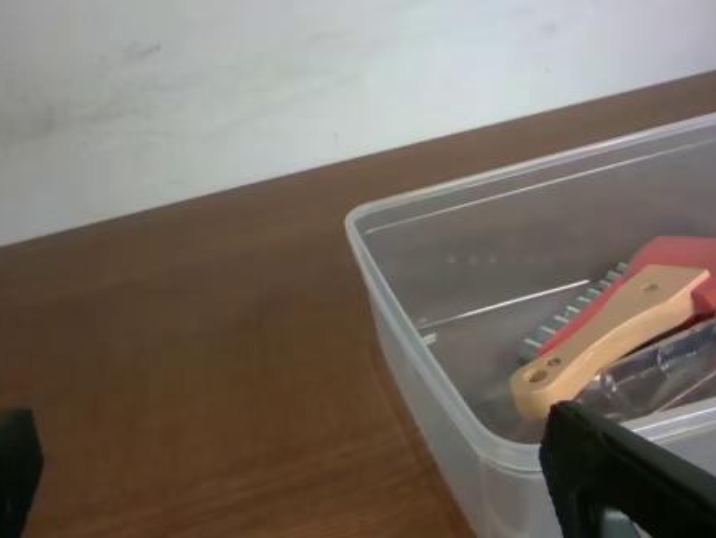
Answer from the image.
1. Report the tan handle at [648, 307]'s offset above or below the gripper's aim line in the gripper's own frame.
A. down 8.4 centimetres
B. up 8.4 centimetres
A
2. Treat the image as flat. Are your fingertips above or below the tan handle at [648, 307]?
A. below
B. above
A
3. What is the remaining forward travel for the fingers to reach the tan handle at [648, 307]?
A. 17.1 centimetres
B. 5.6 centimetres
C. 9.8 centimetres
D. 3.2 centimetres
A
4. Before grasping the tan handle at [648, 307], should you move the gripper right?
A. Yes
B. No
A
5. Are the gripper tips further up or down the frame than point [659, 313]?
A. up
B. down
B
